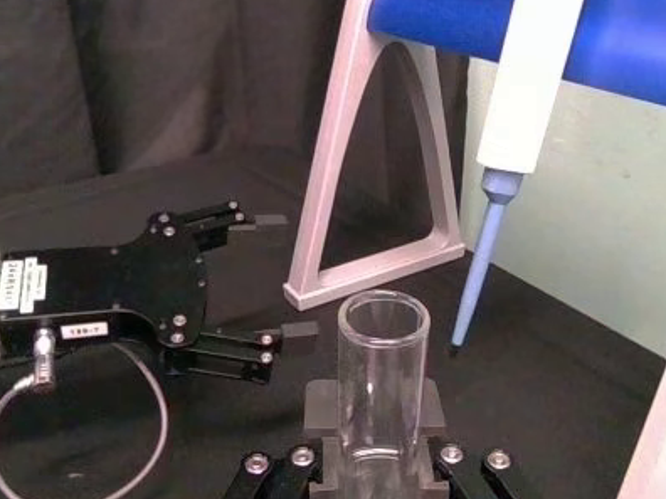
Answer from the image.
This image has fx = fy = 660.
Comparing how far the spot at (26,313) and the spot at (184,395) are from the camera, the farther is the spot at (184,395).
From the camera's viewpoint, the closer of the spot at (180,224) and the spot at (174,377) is the spot at (180,224).
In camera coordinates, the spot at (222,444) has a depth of 38.8 centimeters.
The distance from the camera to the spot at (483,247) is 33.8 centimeters.
